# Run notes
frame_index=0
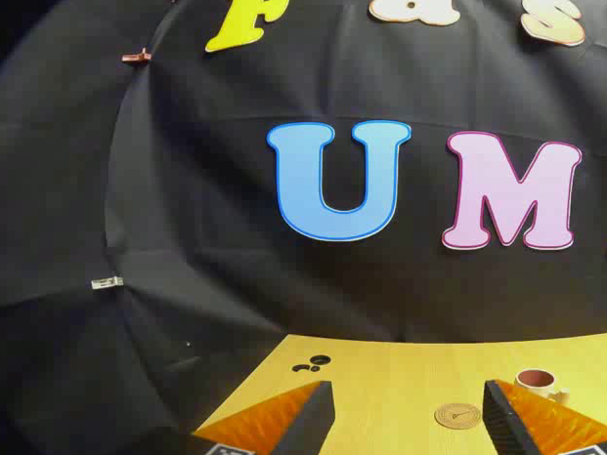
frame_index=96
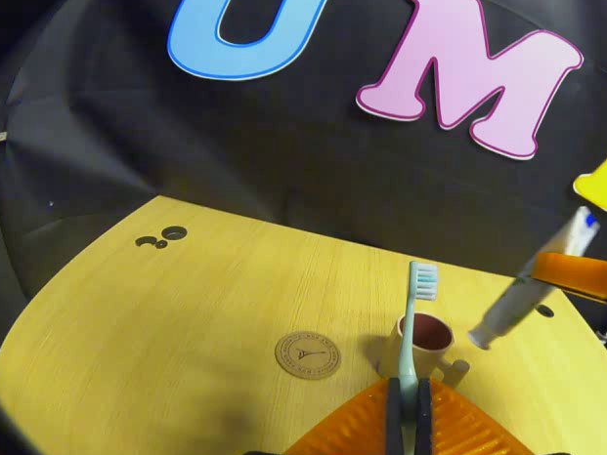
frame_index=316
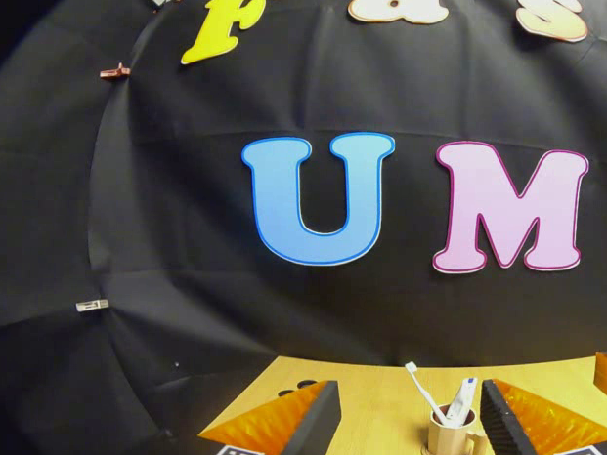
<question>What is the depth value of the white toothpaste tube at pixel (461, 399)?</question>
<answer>15.0 in</answer>
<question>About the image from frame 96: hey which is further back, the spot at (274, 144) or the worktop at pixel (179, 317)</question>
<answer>The spot at (274, 144)</answer>
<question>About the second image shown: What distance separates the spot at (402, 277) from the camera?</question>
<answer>24.2 in</answer>
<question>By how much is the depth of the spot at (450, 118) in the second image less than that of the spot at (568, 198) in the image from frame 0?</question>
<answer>3.2 in</answer>
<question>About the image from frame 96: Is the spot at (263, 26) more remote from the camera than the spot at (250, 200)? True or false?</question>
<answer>False</answer>
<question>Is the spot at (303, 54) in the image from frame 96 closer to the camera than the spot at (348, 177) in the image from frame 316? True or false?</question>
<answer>True</answer>
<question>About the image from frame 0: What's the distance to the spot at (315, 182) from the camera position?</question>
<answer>28.7 in</answer>
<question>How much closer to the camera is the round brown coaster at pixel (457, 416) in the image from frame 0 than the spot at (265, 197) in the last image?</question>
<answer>10.7 in</answer>
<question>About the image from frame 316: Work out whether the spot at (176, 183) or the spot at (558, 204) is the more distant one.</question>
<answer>The spot at (176, 183)</answer>
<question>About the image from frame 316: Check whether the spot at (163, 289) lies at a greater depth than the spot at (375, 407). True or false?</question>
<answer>True</answer>
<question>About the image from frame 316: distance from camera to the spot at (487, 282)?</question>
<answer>23.0 in</answer>
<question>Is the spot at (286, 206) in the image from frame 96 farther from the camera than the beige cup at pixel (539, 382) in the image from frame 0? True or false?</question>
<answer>True</answer>
